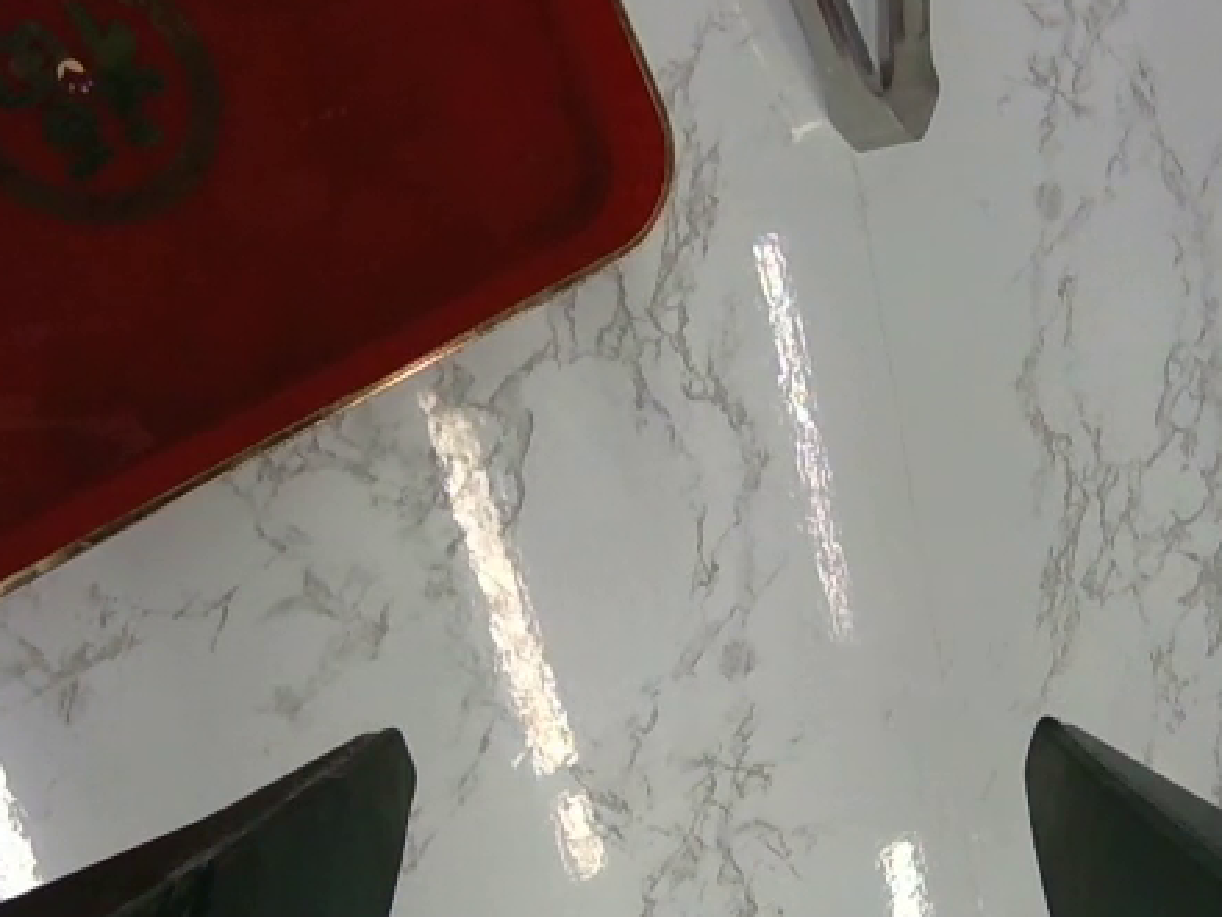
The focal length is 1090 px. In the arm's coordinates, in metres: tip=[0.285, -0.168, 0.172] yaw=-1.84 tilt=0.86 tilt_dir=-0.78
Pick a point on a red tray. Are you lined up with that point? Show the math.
Red tray: at (162, 193)
Where the gripper would land if lowered straight down: (416, 602)
Offset right in the image ≈ -0.054 m
Offset up in the image ≈ 0.098 m
Image right, in the arm's axes = (cos(yaw), sin(yaw)) = (cos(-1.84), sin(-1.84)) = (-0.266, -0.964)
Image up, in the arm's axes = (-sin(yaw), cos(yaw)) = (0.964, -0.266)
Move = offset right × image right + offset up × image up = -0.054 × (-0.266, -0.964) + 0.098 × (0.964, -0.266) = (0.109, 0.026) m
Target = tip + move = (0.285, -0.168) + (0.109, 0.026) = (0.394, -0.142) m
Length of the move = √(0.109² + 0.026²) = 0.112 m
Lined up (within 0.02 m)? 0.112 ≥ 0.02, so no
